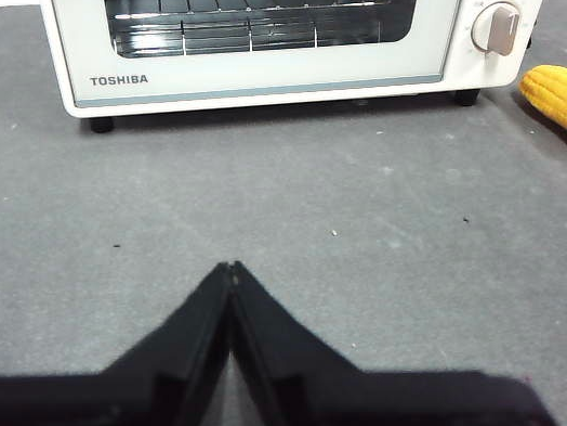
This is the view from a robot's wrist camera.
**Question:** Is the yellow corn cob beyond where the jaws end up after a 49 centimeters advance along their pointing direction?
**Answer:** no

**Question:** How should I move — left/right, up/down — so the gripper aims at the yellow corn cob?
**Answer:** right: 25.7 centimeters and up: 0.1 centimeters

